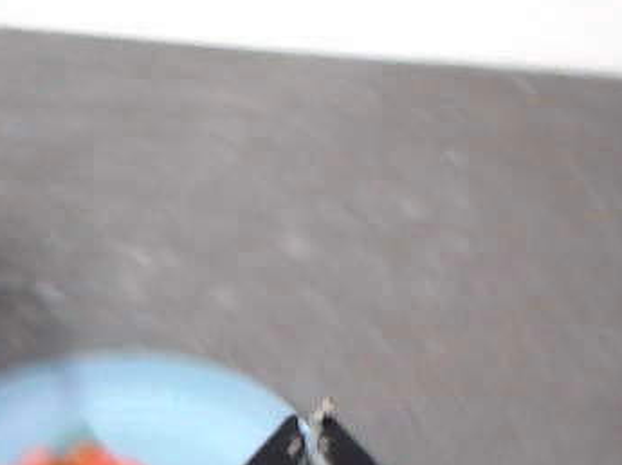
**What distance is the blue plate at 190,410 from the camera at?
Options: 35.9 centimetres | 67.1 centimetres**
35.9 centimetres

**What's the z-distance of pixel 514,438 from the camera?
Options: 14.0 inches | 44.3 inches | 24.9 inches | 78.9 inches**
14.0 inches

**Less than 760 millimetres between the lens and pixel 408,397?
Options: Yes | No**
Yes

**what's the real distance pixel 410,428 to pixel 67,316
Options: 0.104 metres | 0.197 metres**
0.197 metres

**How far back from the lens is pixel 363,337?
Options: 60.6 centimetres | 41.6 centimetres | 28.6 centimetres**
41.6 centimetres

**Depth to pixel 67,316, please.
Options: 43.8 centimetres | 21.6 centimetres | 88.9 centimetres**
43.8 centimetres

